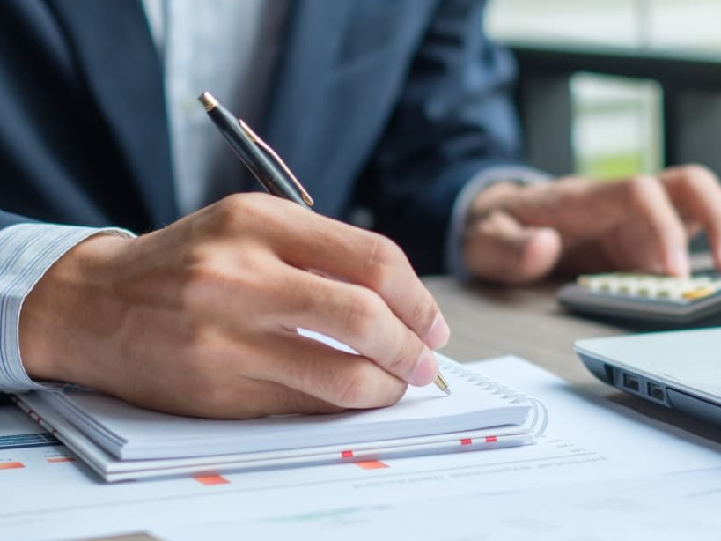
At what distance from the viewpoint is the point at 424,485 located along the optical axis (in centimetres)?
47

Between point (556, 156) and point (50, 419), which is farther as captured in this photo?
point (556, 156)

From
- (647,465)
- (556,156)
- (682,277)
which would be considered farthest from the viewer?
(556,156)

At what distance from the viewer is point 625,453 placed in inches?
20.3

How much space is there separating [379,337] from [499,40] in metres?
1.09

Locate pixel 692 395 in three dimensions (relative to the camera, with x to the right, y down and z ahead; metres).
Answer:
(0.15, 0.06, 0.54)

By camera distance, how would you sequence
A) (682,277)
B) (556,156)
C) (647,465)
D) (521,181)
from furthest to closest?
(556,156) > (521,181) > (682,277) > (647,465)

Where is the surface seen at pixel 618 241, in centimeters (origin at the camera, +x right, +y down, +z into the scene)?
(21, -2, 93)

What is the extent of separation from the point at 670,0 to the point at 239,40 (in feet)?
15.2

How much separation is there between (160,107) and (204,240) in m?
0.51

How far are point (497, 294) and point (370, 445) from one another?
43cm

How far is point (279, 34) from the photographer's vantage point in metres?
1.15

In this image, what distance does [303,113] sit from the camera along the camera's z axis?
1092mm

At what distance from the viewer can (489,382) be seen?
1.91ft

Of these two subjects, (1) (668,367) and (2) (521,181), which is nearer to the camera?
(1) (668,367)

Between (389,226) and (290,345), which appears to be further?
(389,226)

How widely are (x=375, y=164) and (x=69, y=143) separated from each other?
1.18 feet

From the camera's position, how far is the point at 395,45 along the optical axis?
1.18m

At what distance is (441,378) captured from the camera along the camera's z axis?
57 cm

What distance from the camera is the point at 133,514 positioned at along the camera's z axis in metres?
0.44

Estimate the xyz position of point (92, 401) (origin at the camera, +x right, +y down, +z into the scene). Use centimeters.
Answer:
(-13, 6, 56)

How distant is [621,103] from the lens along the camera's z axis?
497 cm

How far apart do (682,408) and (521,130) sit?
93 cm
